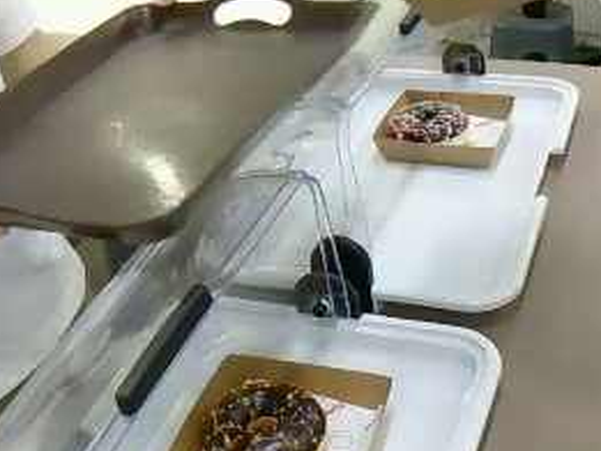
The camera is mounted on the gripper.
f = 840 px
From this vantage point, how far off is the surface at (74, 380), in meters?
0.530 meters
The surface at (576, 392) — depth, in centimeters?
64.5 centimeters
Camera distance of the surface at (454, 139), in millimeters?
955 millimeters
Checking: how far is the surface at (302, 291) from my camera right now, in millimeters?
712 millimeters
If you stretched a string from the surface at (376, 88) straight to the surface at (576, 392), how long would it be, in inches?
23.0 inches
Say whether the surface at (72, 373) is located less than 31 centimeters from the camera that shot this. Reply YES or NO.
NO
